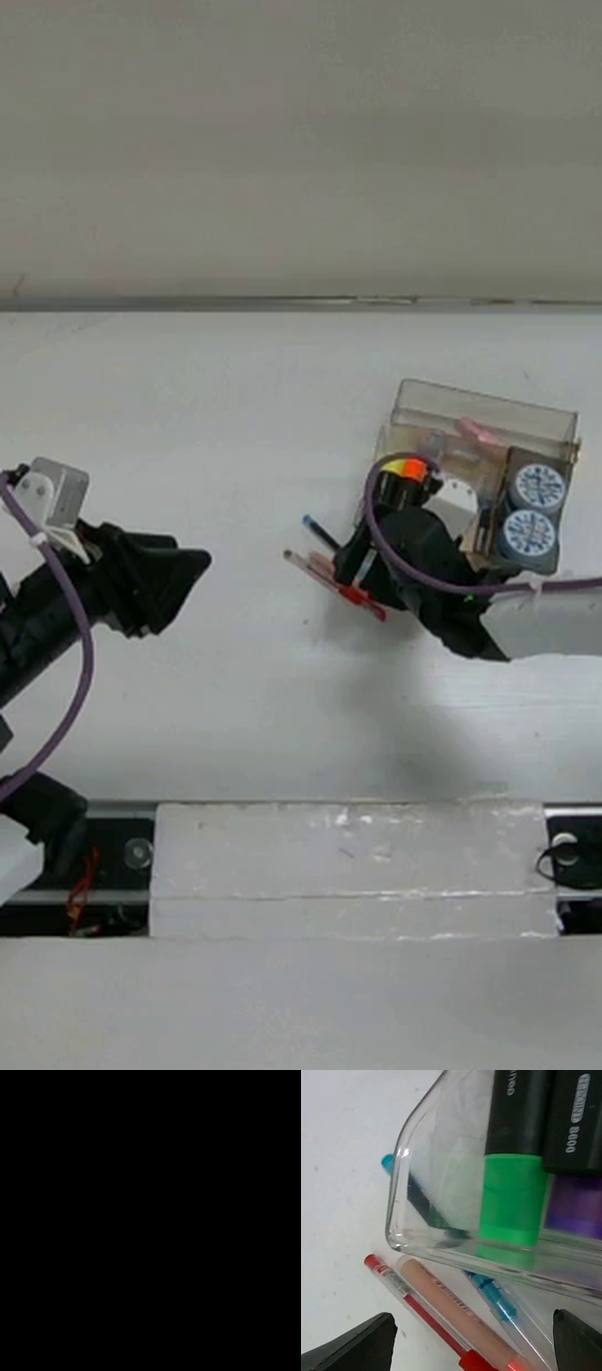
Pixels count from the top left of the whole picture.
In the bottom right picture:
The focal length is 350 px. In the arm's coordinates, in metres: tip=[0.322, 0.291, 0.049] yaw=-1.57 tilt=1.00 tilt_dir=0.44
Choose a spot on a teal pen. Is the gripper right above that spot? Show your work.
Teal pen: at (498, 1301)
Where the gripper would land: (499, 1313)
Offset right in the picture ≈ 0.000 m
Offset up in the picture ≈ 0.005 m
Picture right, in the arm's axes = (cos(yaw), sin(yaw)) = (cos(-1.57), sin(-1.57)) = (0.001, -1.000)
Picture up, in the arm's axes = (-sin(yaw), cos(yaw)) = (1.000, 0.001)
Move = offset right × picture right + offset up × picture up = 0.000 × (0.001, -1.000) + 0.005 × (1.000, 0.001) = (0.005, 0.000) m
Goal = tip + move = (0.322, 0.291) + (0.005, 0.000) = (0.327, 0.291) m
Distance to move = √(0.005² + 0.000²) = 0.005 m
Lined up (within 0.02 m)? 0.005 < 0.02, so yes
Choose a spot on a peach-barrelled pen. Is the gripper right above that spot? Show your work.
Peach-barrelled pen: at (453, 1310)
Where the gripper would land: (499, 1313)
Offset right in the picture ≈ -0.024 m
Offset up in the picture ≈ 0.000 m
Picture right, in the arm's axes = (cos(yaw), sin(yaw)) = (cos(-1.57), sin(-1.57)) = (0.001, -1.000)
Picture up, in the arm's axes = (-sin(yaw), cos(yaw)) = (1.000, 0.001)
Move = offset right × picture right + offset up × picture up = -0.024 × (0.001, -1.000) + 0.000 × (1.000, 0.001) = (0.000, 0.024) m
Goal = tip + move = (0.322, 0.291) + (0.000, 0.024) = (0.322, 0.315) m
Distance to move = √(0.000² + 0.024²) = 0.024 m
Lined up (within 0.02 m)? 0.024 ≥ 0.02, so no
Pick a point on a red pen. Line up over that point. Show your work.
Red pen: at (468, 1364)
Where the gripper would land: (499, 1313)
Offset right in the picture ≈ -0.015 m
Offset up in the picture ≈ -0.025 m
Picture right, in the arm's axes = (cos(yaw), sin(yaw)) = (cos(-1.57), sin(-1.57)) = (0.001, -1.000)
Picture up, in the arm's axes = (-sin(yaw), cos(yaw)) = (1.000, 0.001)
Move = offset right × picture right + offset up × picture up = -0.015 × (0.001, -1.000) + (-0.025) × (1.000, 0.001) = (-0.025, 0.015) m
Goal = tip + move = (0.322, 0.291) + (-0.025, 0.015) = (0.297, 0.306) m
Distance to move = √((-0.025)² + 0.015²) = 0.029 m
Lined up already (within 0.02 m)? 0.029 ≥ 0.02, so no
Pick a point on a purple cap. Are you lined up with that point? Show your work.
Purple cap: at (587, 1203)
Where the gripper would land: (499, 1313)
Offset right in the picture ≈ 0.049 m
Offset up in the picture ≈ 0.043 m
Picture right, in the arm's axes = (cos(yaw), sin(yaw)) = (cos(-1.57), sin(-1.57)) = (0.001, -1.000)
Picture up, in the arm's axes = (-sin(yaw), cos(yaw)) = (1.000, 0.001)
Move = offset right × picture right + offset up × picture up = 0.049 × (0.001, -1.000) + 0.043 × (1.000, 0.001) = (0.043, -0.049) m
Goal = tip + move = (0.322, 0.291) + (0.043, -0.049) = (0.365, 0.242) m
Distance to move = √(0.043² + (-0.049)²) = 0.065 m
Lined up (within 0.02 m)? 0.065 ≥ 0.02, so no
